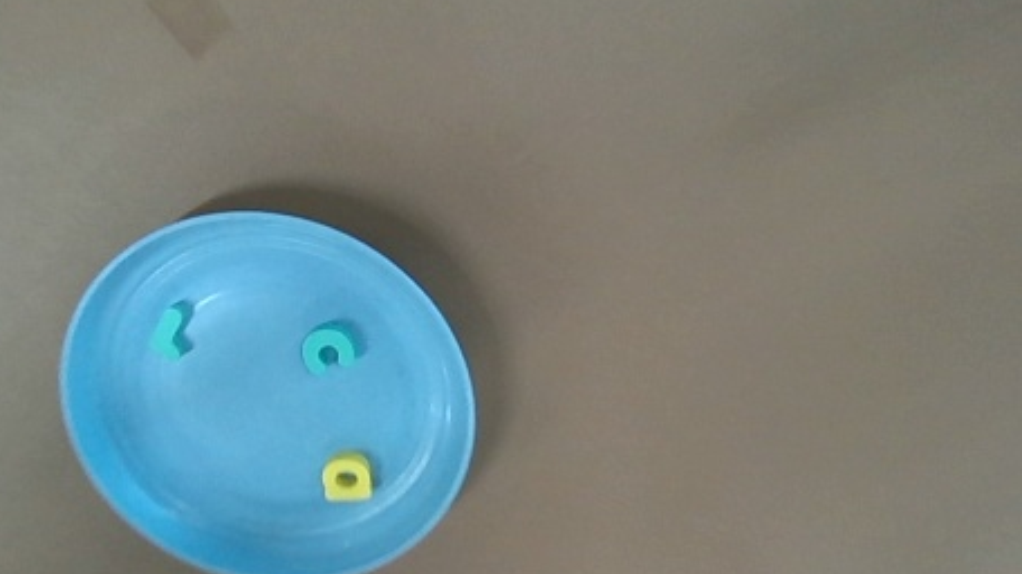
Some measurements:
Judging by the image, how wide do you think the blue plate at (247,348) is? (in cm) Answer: 19.7
